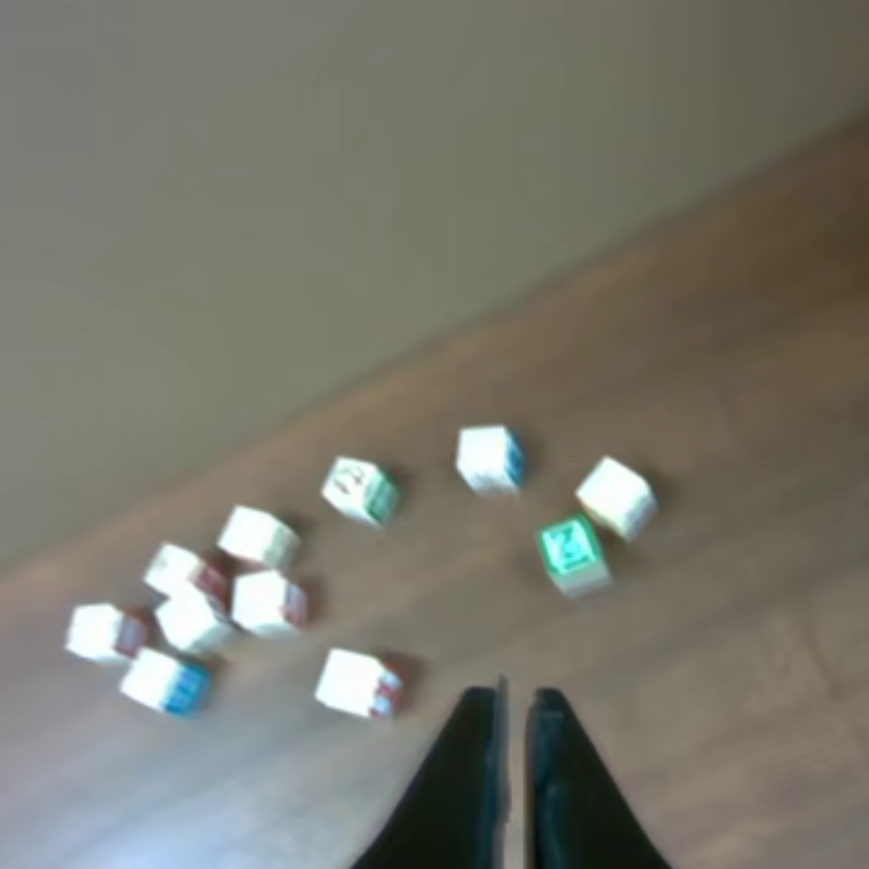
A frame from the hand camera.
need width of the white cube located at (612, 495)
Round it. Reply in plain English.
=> The white cube located at (612, 495): about 4cm.
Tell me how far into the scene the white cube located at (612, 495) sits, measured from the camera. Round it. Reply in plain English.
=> That's 46cm.
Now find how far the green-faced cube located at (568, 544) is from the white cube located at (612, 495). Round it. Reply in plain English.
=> Looks like 4cm.
